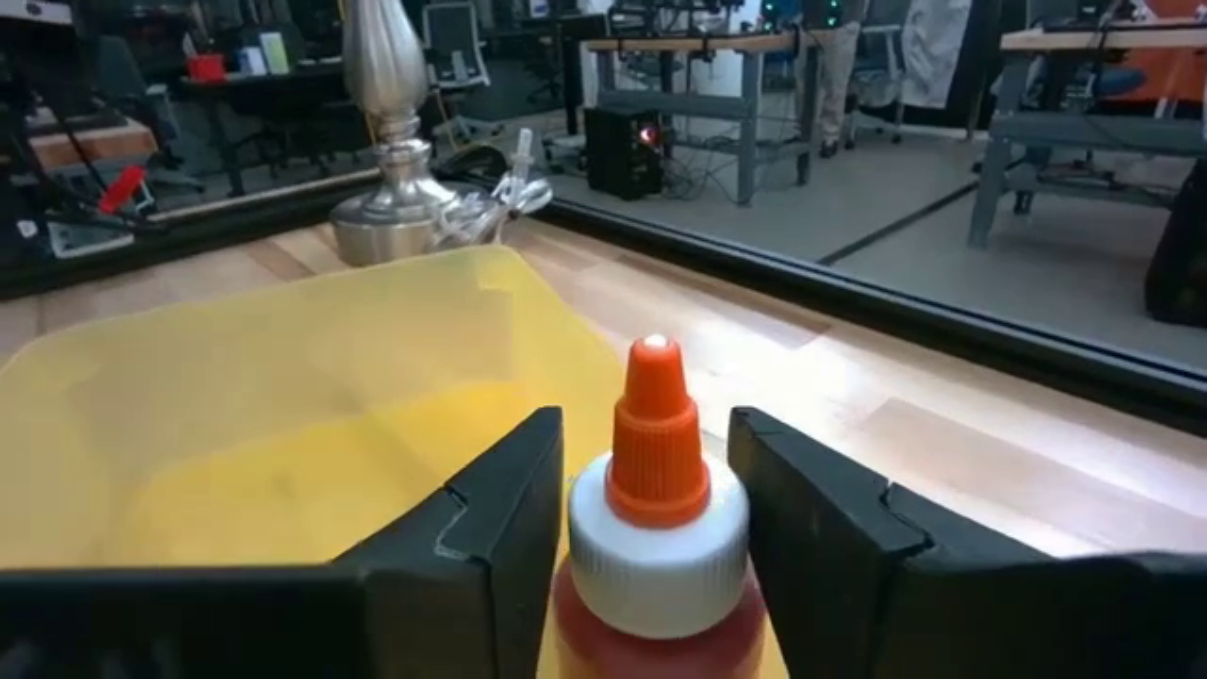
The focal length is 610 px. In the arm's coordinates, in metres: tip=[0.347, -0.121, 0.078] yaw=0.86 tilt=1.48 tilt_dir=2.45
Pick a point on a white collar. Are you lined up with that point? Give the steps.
White collar: pixel (657, 553)
Spot straight below the gripper: below the picture
Offset right in the picture ≈ -0.002 m
Offset up in the picture ≈ -0.028 m (as if seen from straight overhead; perspective puts the point's pixel above the landing spot)
Picture right, in the arm's axes = (cos(yaw), sin(yaw)) = (cos(0.86), sin(0.86)) = (0.652, 0.758)
Picture up, in the arm's axes = (-sin(yaw), cos(yaw)) = (-0.758, 0.652)
Move = offset right * picture right + offset up * picture up = -0.002 * (0.652, 0.758) + (-0.028) * (-0.758, 0.652) = (0.020, -0.020) m
New position = tip + move = (0.347, -0.121) + (0.020, -0.020) = (0.367, -0.141) m
Distance to move = sqrt(0.020^2 + (-0.020)^2) = 0.028 m
Lined up (within 0.02 m)? 0.028 >= 0.02, so no
